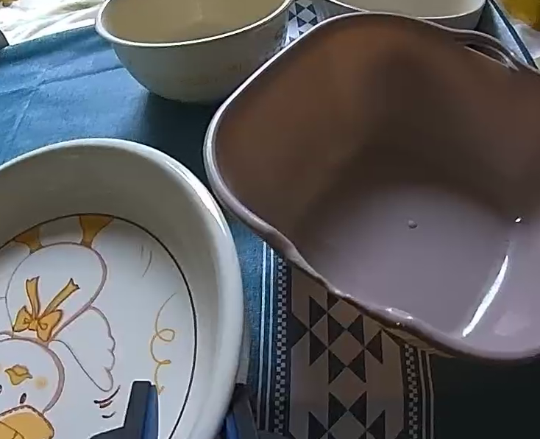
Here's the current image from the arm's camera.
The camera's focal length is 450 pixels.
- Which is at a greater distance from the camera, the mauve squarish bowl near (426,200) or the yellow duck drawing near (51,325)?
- The mauve squarish bowl, it's more distant.
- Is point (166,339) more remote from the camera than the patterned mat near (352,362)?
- No.
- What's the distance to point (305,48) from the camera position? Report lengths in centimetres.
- Depth: 19.1 centimetres.
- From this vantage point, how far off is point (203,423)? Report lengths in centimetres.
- Its depth is about 9.1 centimetres.
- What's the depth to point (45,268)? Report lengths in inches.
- 6.4 inches.
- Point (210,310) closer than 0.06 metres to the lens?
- No.
